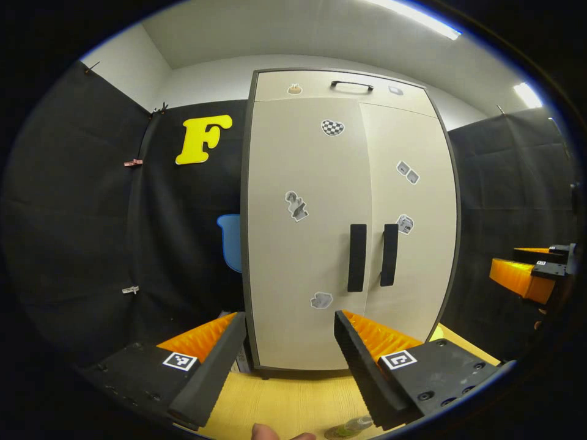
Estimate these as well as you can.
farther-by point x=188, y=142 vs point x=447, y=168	19 inches.
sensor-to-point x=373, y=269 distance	15 inches.
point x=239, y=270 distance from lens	35 inches.
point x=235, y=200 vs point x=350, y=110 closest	Point x=350, y=110.
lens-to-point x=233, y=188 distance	35 inches.
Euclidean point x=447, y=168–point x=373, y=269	14 inches.
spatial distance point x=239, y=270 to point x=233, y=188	18 inches.
